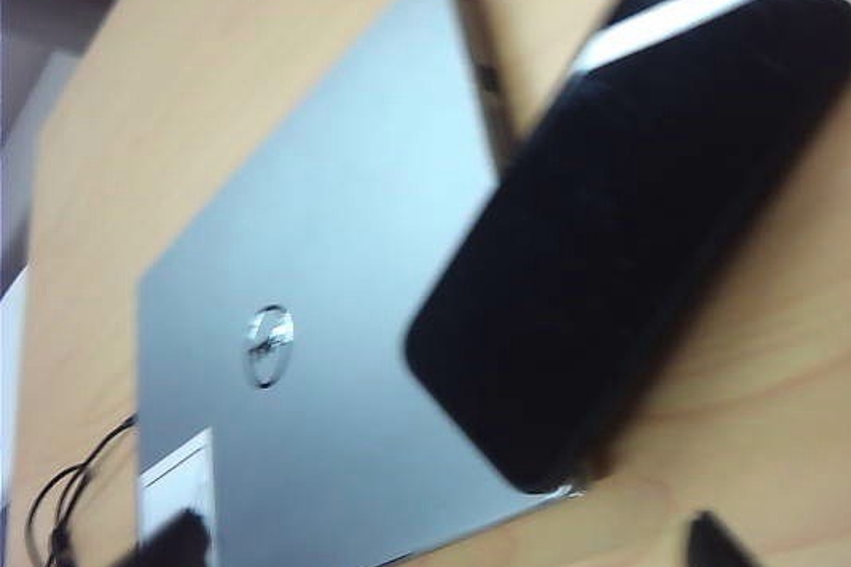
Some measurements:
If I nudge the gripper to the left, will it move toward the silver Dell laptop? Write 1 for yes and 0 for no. 1
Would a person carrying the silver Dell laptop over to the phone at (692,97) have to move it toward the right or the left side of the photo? Right
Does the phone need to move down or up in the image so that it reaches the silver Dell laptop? Down
